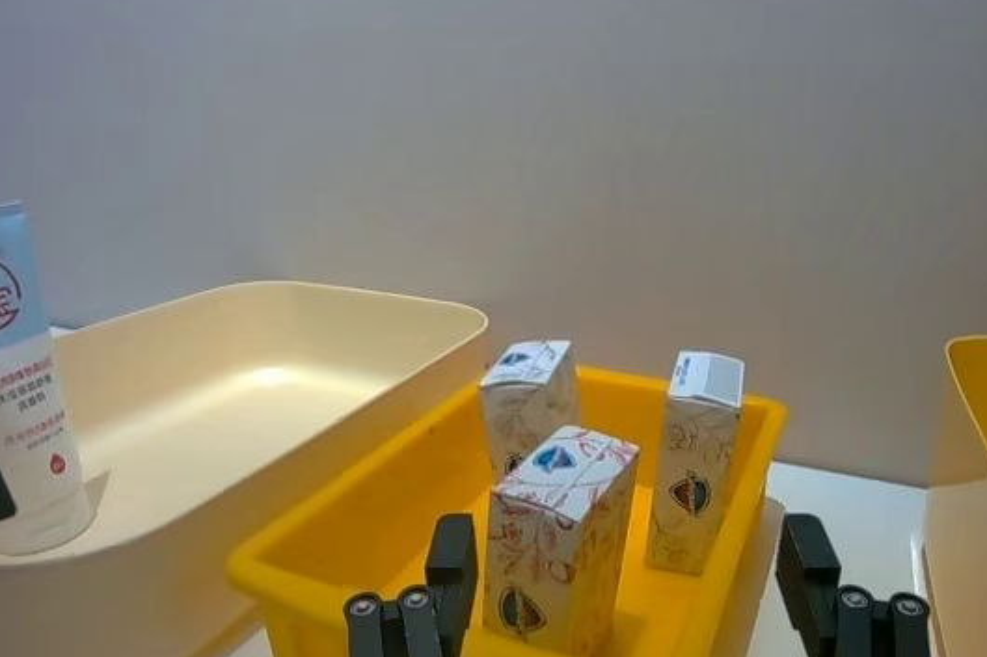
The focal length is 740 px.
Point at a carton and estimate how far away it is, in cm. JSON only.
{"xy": [703, 414], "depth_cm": 33.8}
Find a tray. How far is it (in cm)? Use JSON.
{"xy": [222, 401], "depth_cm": 56.9}
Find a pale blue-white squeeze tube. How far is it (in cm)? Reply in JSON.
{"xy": [36, 503], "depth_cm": 37.8}
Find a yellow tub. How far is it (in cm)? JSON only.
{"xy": [360, 535], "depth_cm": 33.6}
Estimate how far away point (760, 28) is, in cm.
40.8
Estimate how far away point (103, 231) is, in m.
0.677
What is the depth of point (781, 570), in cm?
16.8
